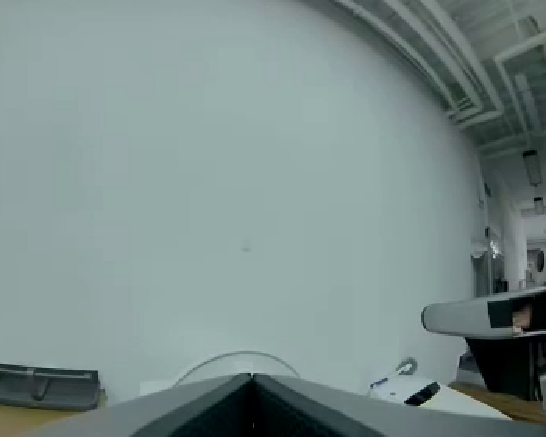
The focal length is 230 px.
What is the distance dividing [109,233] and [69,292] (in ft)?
0.585

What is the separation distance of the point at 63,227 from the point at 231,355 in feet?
1.648

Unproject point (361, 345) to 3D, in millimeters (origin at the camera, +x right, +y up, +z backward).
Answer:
(370, -503, -848)

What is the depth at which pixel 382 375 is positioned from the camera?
0.895m

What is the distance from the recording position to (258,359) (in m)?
0.413

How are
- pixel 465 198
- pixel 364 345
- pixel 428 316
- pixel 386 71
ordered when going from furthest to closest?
pixel 465 198, pixel 386 71, pixel 364 345, pixel 428 316

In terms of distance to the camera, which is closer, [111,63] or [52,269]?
[52,269]

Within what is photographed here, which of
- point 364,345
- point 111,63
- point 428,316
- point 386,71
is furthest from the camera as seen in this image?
point 386,71

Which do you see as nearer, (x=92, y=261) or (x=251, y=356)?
(x=251, y=356)

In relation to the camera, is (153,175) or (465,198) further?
(465,198)

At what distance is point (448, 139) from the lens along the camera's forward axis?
5.927ft

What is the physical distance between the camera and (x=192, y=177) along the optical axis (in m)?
0.647

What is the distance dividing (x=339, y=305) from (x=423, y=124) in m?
1.487

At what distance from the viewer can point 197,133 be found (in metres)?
0.681

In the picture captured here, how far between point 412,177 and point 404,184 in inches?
5.08

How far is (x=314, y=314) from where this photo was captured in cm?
75.9

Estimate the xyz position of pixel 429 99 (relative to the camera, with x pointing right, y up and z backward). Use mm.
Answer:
(1309, 1036, -1772)

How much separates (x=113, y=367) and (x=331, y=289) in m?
0.730

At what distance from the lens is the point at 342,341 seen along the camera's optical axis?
0.802 metres

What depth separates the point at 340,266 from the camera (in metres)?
0.860

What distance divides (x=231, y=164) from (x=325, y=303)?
562 millimetres

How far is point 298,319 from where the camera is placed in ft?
2.380

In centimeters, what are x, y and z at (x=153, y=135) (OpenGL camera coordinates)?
(-32.7, 24.5, -61.3)
